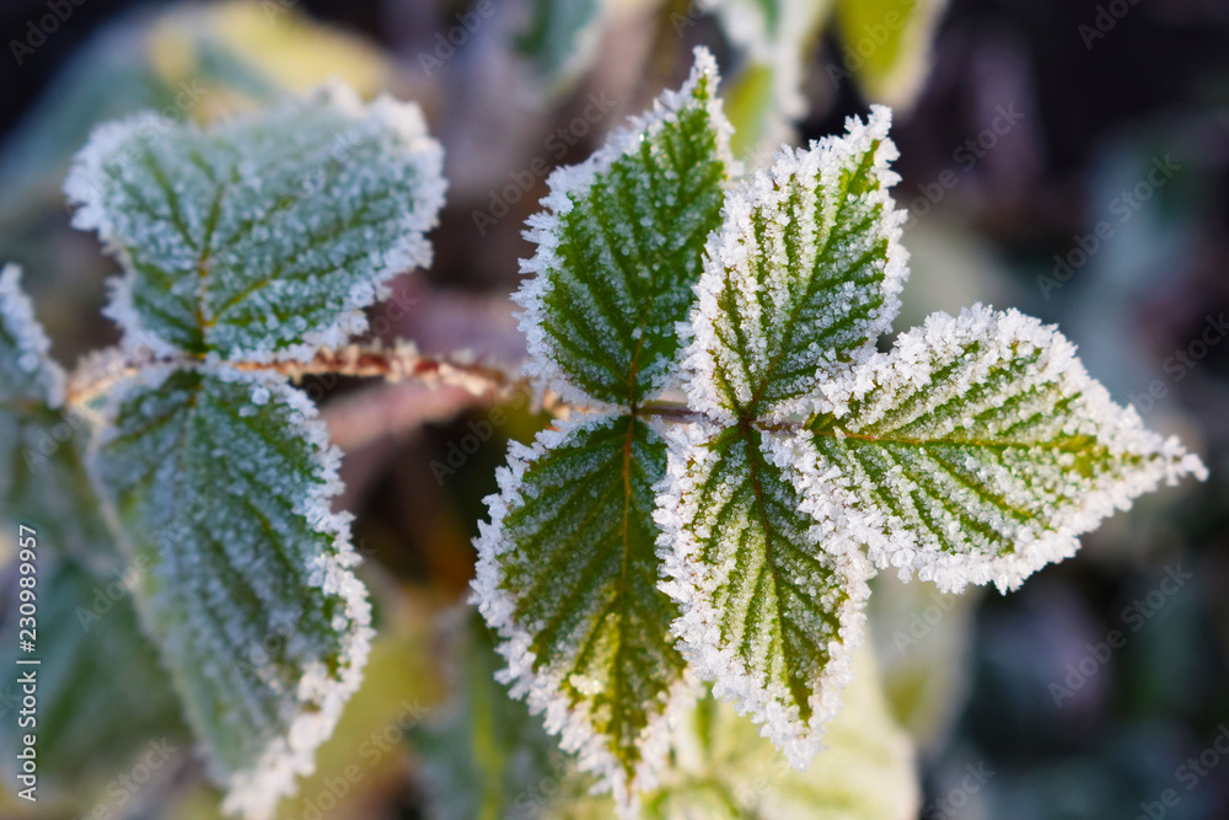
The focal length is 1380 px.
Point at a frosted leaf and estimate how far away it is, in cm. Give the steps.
Location: (977, 453)
Edges: (793, 464), (1195, 456)
Size in the image = √((1195 - 793)² + (464 - 456)²) = 402 px
True size ≈ 4.7 cm
Depth = focal length × true size / size in the image = 1380 × 4.7 / 402 = 16.1 cm
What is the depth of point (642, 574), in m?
0.173
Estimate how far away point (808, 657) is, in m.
0.162
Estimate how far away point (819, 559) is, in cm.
16.4
